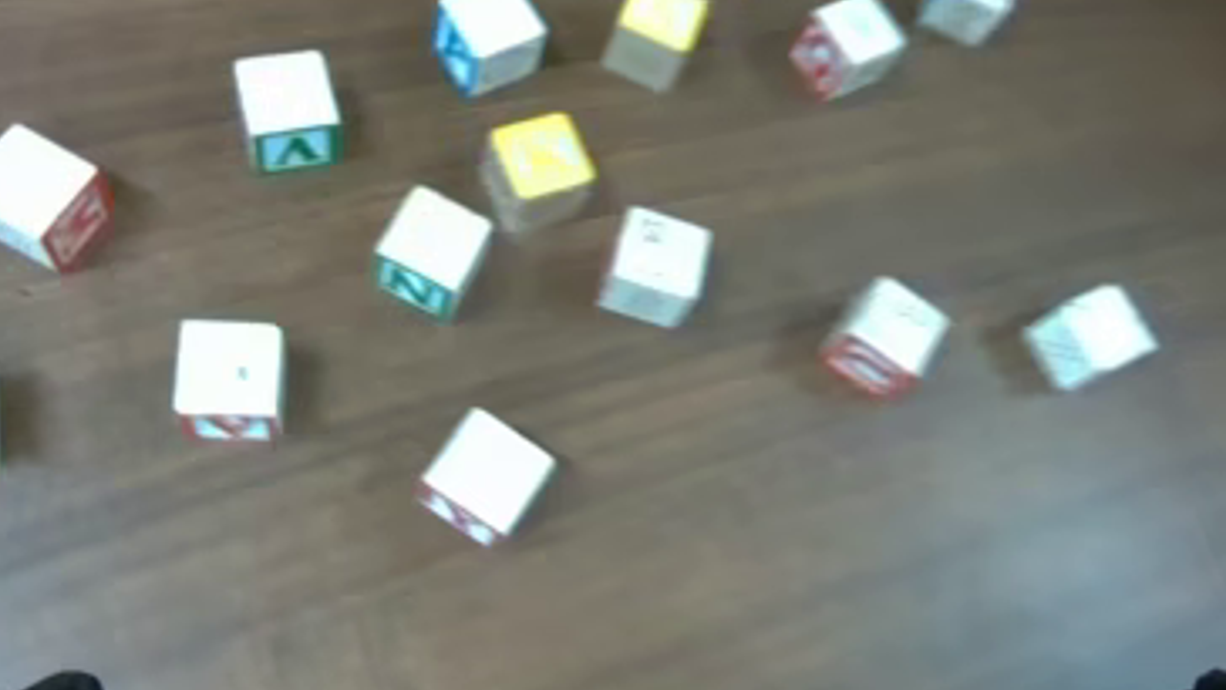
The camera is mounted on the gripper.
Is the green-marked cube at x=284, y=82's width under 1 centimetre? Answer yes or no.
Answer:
no
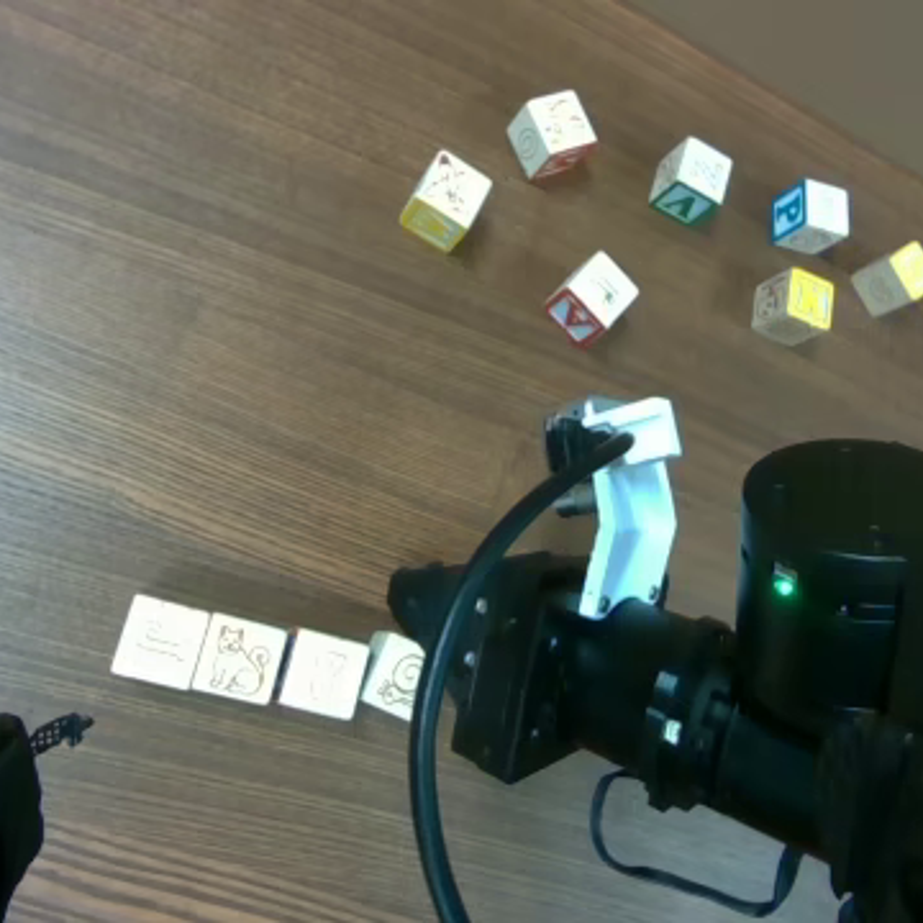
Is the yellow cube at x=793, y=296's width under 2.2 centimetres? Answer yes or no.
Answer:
no
